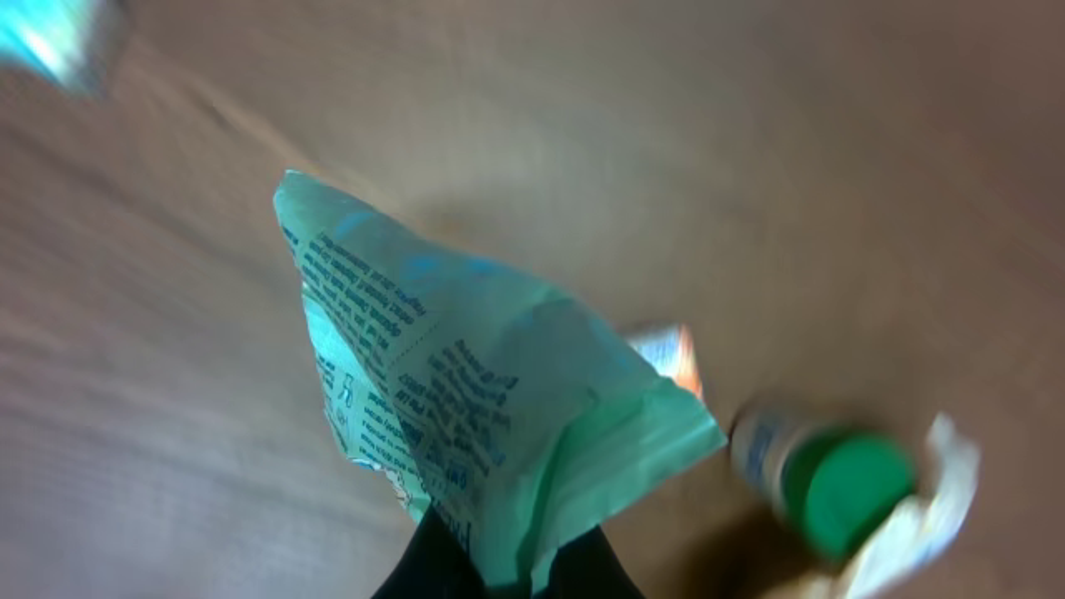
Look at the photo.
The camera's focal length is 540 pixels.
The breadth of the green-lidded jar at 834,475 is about 63 mm.
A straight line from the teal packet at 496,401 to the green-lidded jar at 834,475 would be 275 mm long.
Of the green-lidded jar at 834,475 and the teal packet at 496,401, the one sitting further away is the green-lidded jar.
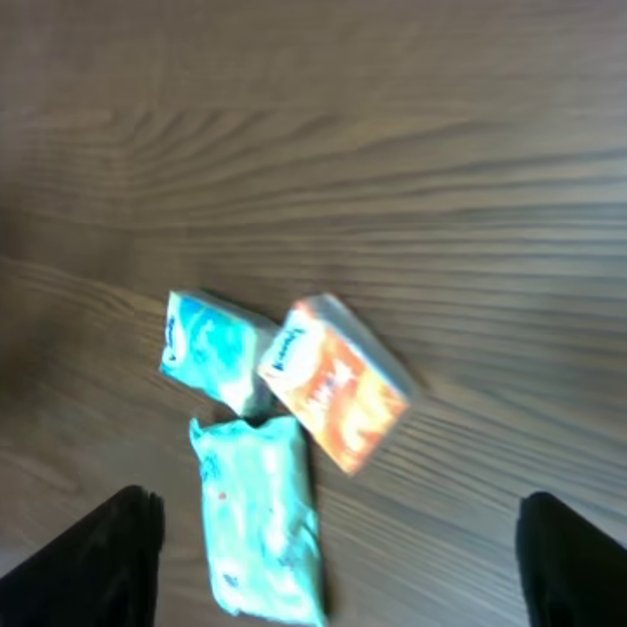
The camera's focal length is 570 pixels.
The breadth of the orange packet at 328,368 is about 74 mm.
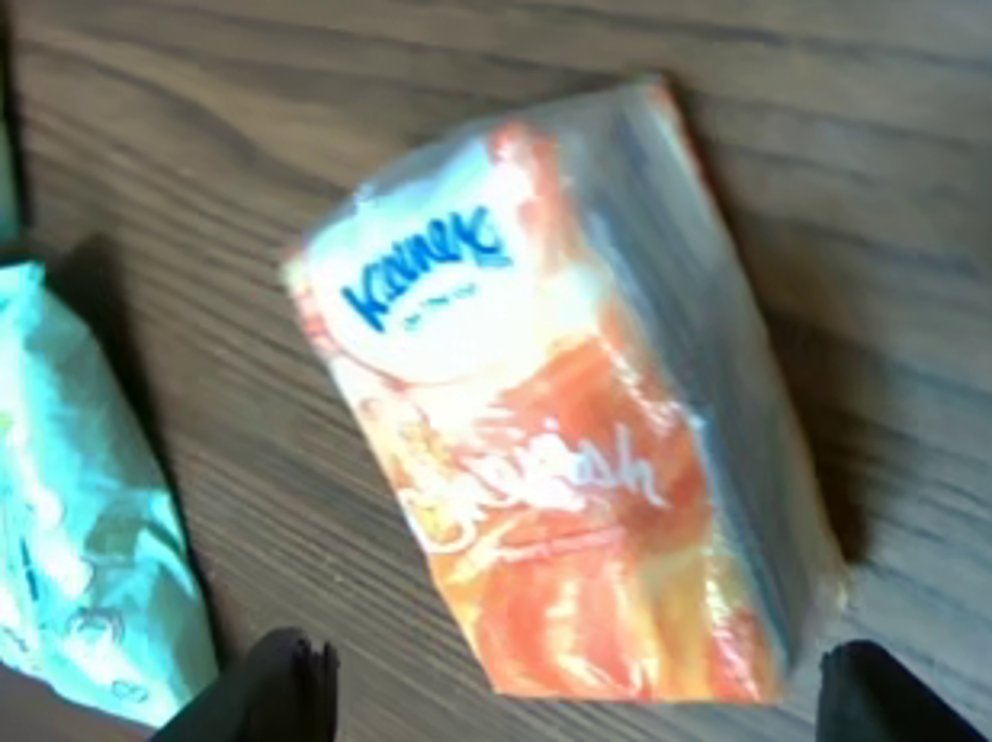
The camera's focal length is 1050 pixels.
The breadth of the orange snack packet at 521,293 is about 53 mm.
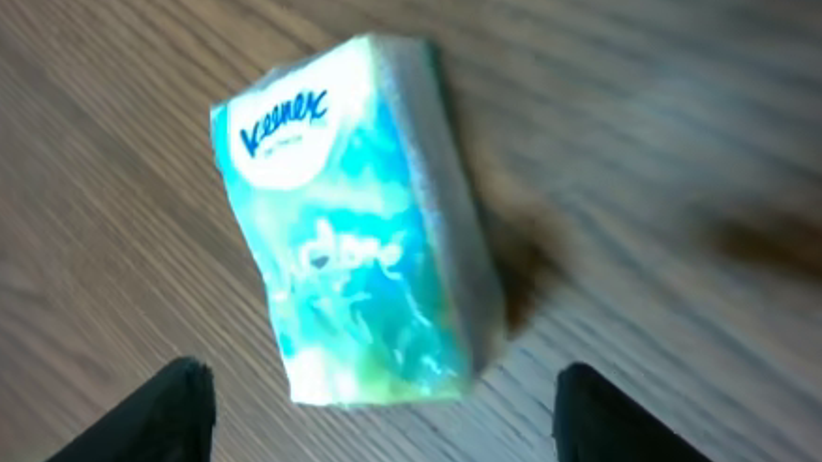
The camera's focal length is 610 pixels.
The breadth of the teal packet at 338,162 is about 52 mm.
